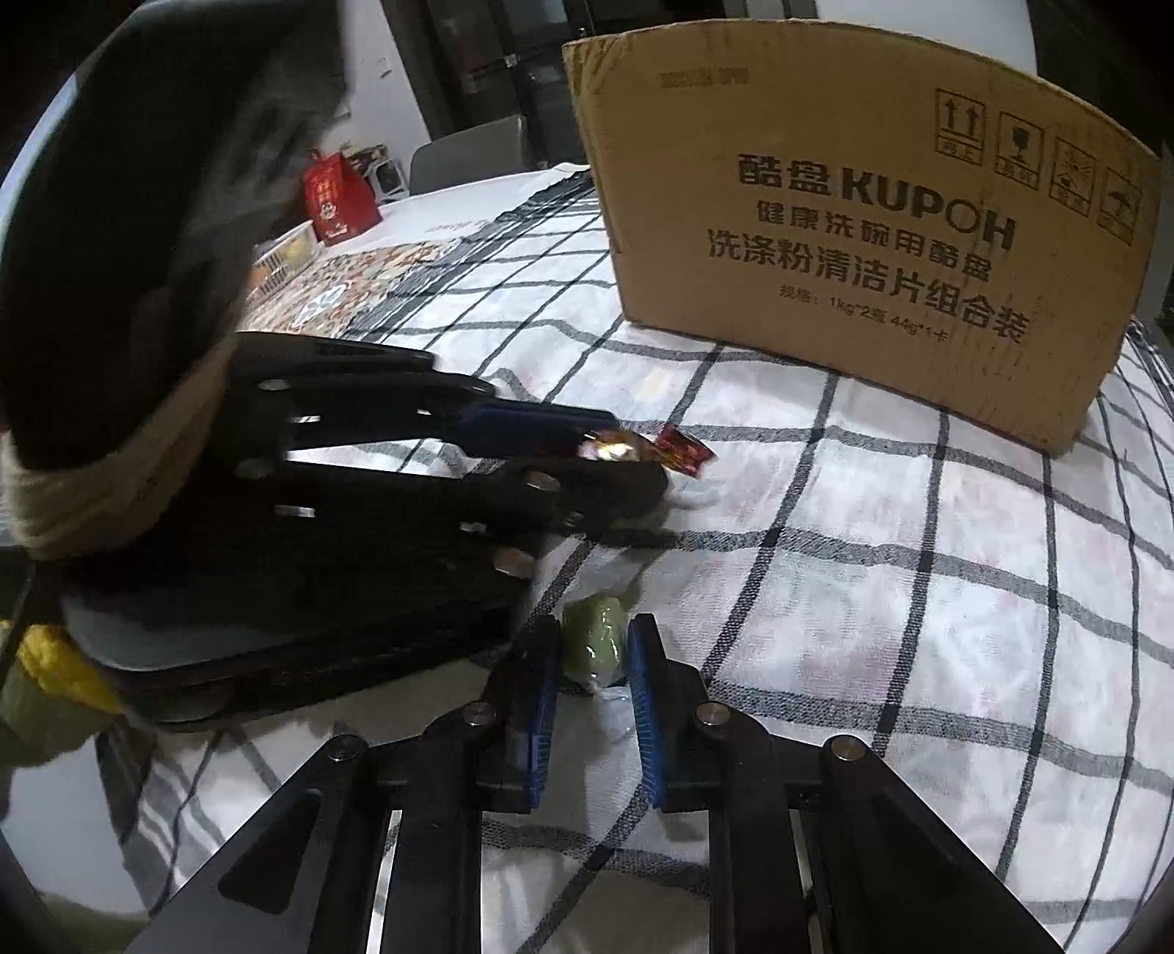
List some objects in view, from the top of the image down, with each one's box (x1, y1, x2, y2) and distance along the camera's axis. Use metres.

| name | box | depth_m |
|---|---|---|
| gray chair | [409, 115, 536, 195] | 0.630 |
| red bag | [304, 150, 381, 245] | 0.606 |

